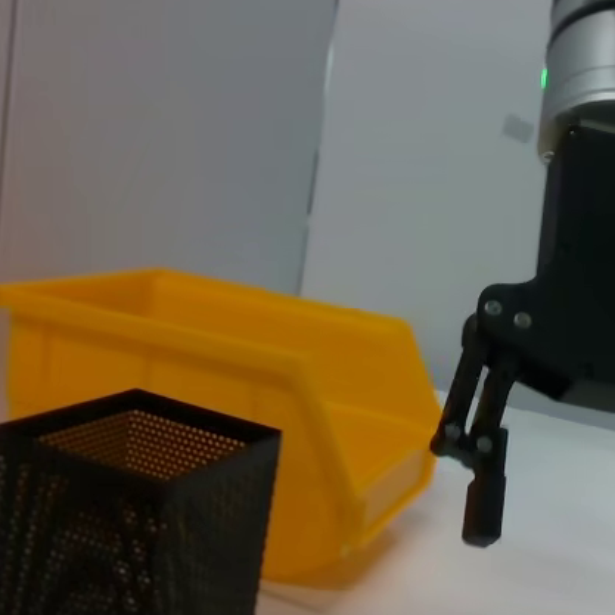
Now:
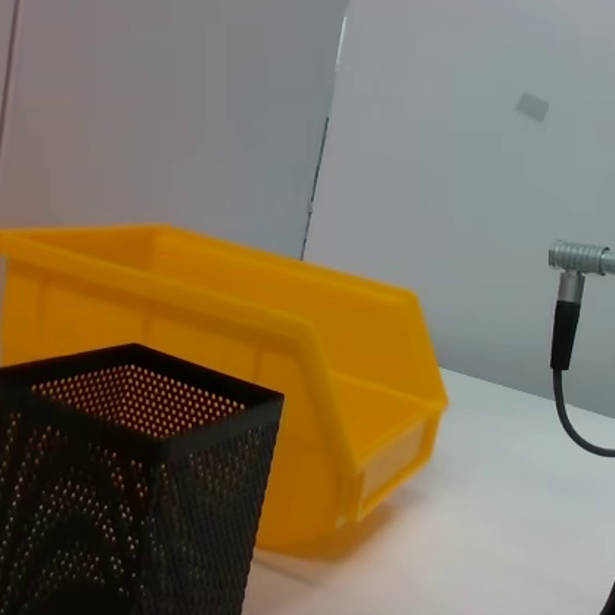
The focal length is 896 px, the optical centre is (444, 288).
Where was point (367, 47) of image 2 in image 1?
[351, 82]
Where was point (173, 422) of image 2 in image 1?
[177, 463]
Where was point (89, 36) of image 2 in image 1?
[78, 92]
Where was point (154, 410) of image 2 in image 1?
[158, 453]
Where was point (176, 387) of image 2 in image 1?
[178, 429]
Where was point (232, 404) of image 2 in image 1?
[232, 443]
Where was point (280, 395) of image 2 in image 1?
[278, 432]
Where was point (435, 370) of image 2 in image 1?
[431, 395]
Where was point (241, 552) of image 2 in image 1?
[247, 585]
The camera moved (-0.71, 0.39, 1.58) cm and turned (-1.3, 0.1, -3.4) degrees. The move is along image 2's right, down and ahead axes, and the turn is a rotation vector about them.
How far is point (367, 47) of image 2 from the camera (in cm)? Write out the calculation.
Match in image 1: (351, 82)
Lens distortion: small
Corrected for the turn = (351, 82) rotated by (1.3, -0.1, 3.4) degrees = (362, 55)
Disparity in y = 55 − 47 = 8 px, too small to triangulate
Estimated depth ≈ 90.6 cm
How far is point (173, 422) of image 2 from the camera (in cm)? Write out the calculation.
Match in image 1: (177, 463)
Lens distortion: small
Corrected for the turn = (177, 463) rotated by (1.3, -0.1, 3.4) degrees = (167, 426)
Disparity in x = 167 − 173 = -6 px, too small to triangulate
Estimated depth ≈ 35.0 cm
